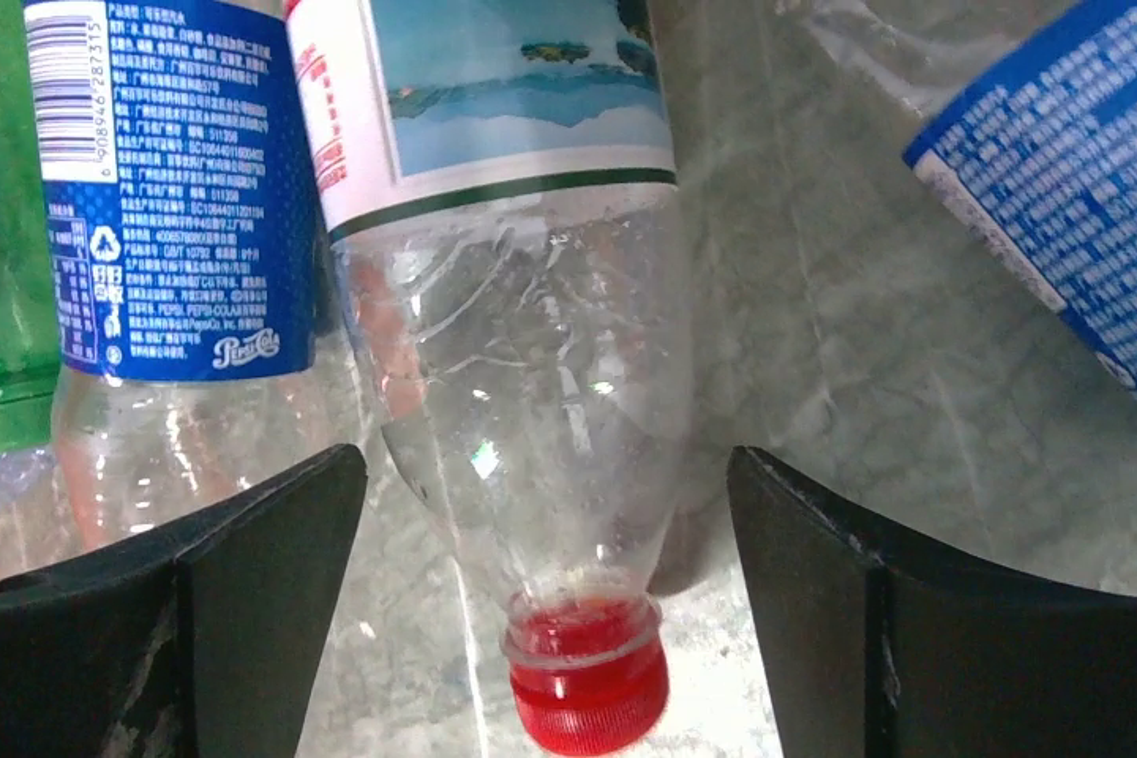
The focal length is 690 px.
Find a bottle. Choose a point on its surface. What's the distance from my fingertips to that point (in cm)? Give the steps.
Where the fingertips would meet: pixel (546, 462), depth ≈ 14.9 cm
Bottle: pixel (493, 142), depth ≈ 10.4 cm
Ahead = object depth − fingertip depth = 10.4 − 14.9 = -4.5 cm
Right of the fingertips ≈ -0.6 cm
Down from the fingertips ≈ -5.4 cm
Distance = √(ahead² + right² + down²) = √((-4.5)² + (-0.6)² + (-5.4)²) = 7.1 cm
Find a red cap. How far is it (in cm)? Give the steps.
Position in the image: (586, 648)
Edges: (516, 691), (667, 666)
Apparent size = √((667 − 516)² + (691 − 666)²) = 153 px
Actual size ≈ 2.9 cm
Depth = focal length × actual size ÷ apparent size = 690 × 2.9 ÷ 153 = 13.1 cm
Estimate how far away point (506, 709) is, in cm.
18.5
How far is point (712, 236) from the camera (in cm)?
14.9
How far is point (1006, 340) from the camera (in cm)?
13.2
